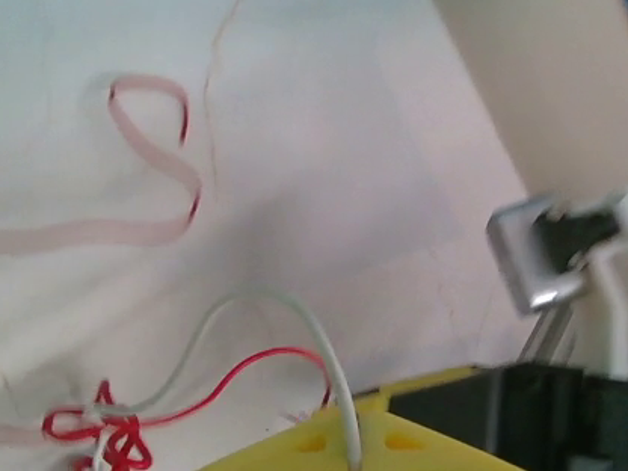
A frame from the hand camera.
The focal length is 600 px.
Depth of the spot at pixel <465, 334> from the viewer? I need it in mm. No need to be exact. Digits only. 406
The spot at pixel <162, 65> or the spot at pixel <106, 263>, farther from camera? spot at pixel <162, 65>
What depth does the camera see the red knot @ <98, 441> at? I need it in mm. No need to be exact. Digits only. 223
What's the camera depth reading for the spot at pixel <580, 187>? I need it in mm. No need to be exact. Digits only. 576
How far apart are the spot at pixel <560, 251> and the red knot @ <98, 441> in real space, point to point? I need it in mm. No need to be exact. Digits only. 181
